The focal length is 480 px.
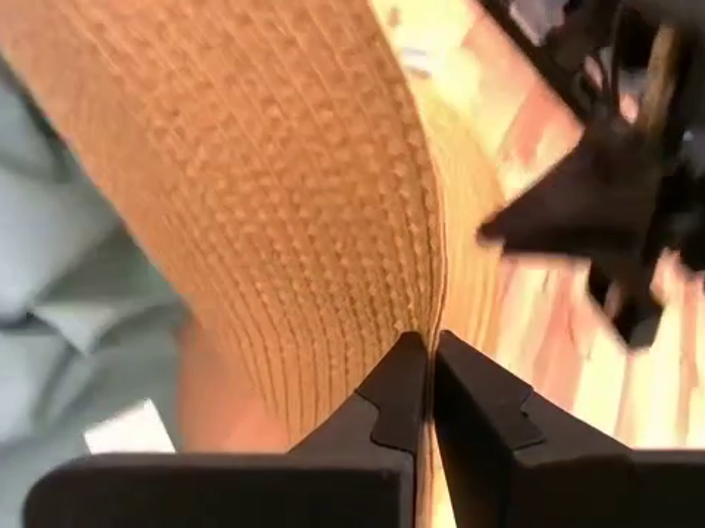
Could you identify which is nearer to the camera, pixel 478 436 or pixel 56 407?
pixel 478 436

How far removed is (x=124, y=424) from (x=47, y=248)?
0.081 m

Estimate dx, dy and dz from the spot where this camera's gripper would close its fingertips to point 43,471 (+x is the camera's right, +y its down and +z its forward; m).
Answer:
(-0.138, 0.062, 0.084)

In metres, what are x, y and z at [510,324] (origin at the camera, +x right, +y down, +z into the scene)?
(0.124, 0.048, 0.365)

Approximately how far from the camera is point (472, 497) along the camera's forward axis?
0.235 ft

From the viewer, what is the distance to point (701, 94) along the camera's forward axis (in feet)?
0.585

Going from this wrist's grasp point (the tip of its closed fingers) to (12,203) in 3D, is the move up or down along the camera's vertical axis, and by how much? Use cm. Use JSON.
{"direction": "up", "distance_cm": 4.4}

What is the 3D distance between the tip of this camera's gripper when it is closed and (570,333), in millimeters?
344

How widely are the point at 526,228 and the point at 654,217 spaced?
6.0 centimetres

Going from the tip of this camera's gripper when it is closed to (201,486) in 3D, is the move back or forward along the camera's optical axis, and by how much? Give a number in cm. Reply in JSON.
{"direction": "back", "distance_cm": 7.3}

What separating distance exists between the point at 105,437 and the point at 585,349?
36.9 cm

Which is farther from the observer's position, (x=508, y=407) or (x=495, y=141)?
(x=495, y=141)

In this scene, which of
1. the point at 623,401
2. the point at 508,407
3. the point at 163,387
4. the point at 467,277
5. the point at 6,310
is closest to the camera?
the point at 508,407

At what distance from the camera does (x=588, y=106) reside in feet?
1.740

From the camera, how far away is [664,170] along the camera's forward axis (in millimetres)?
199

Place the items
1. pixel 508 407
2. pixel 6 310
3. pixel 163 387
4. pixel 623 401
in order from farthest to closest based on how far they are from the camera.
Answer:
pixel 623 401
pixel 163 387
pixel 6 310
pixel 508 407

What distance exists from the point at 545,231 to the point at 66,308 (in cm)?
21.3

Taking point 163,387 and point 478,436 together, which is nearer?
point 478,436

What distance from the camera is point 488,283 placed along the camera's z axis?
0.366m

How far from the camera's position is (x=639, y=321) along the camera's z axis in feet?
0.832

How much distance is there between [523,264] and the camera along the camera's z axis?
1.304ft

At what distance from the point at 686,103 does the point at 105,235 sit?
0.819 ft

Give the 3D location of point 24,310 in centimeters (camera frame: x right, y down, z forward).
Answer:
(-12.9, 1.8, 19.5)

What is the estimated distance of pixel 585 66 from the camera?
530 mm

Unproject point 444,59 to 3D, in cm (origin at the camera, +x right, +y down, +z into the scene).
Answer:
(8.6, -19.0, 43.8)

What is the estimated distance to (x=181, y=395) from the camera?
0.227 metres

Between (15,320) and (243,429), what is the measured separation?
10.7 centimetres
